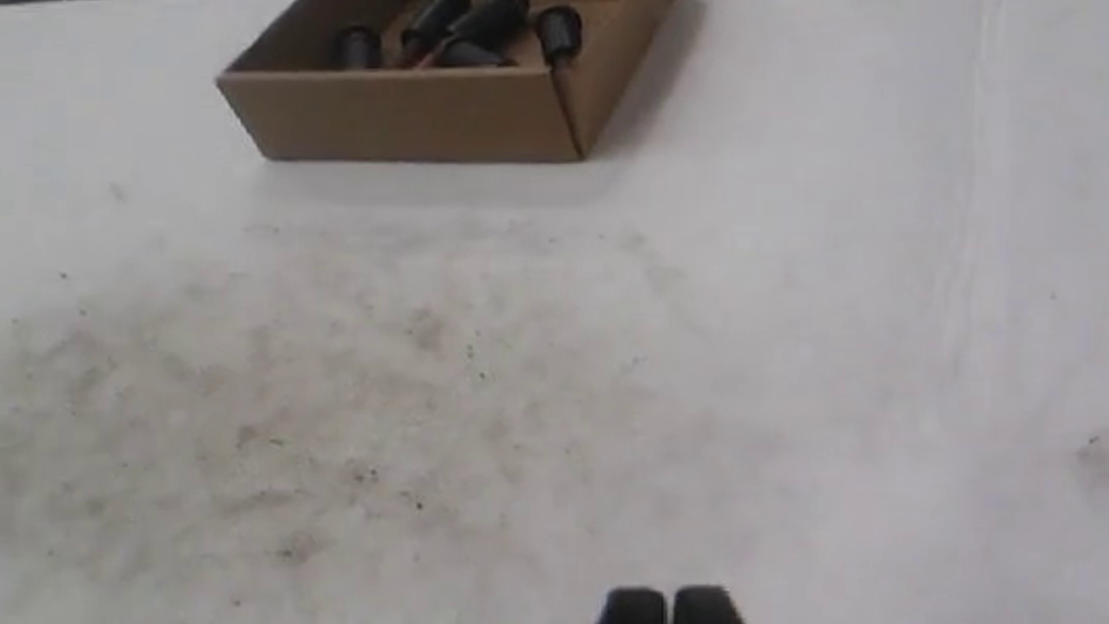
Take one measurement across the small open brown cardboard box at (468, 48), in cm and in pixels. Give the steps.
True size ≈ 17.1 cm
Endpoints: (247, 48), (647, 48)
Size in the image = 647 − 247 = 400 px
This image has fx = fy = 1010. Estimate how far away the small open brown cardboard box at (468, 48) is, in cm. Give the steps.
Depth = focal length × true size / size in the image = 1010 × 17.1 / 400 = 43.2 cm
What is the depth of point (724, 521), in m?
0.26
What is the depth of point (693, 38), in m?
0.45
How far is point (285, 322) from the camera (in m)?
0.36
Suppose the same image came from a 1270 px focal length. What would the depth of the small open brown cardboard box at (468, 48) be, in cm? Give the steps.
Depth = focal length × true size / size in the image = 1270 × 17.1 / 400 = 54.3 cm
